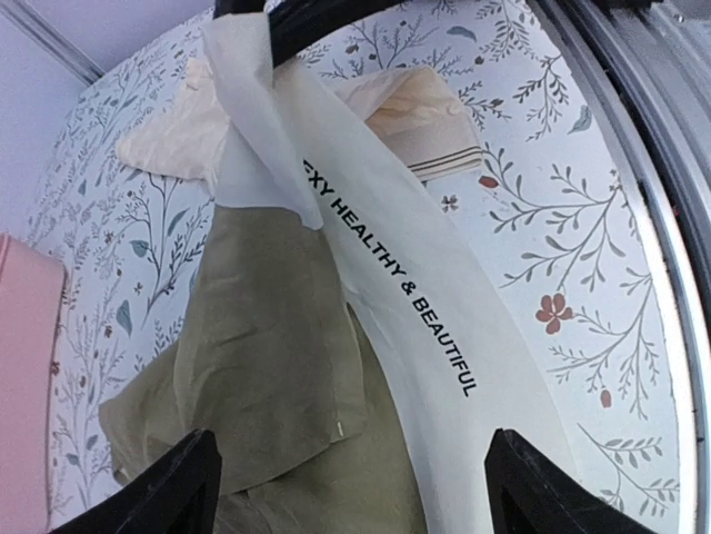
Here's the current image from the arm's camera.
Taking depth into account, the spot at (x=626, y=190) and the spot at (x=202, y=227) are 0.277 meters apart.
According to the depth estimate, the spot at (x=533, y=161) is 0.192 meters from the camera.
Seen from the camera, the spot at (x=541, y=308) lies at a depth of 0.166 meters.
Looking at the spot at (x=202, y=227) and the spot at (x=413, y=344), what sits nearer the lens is the spot at (x=413, y=344).
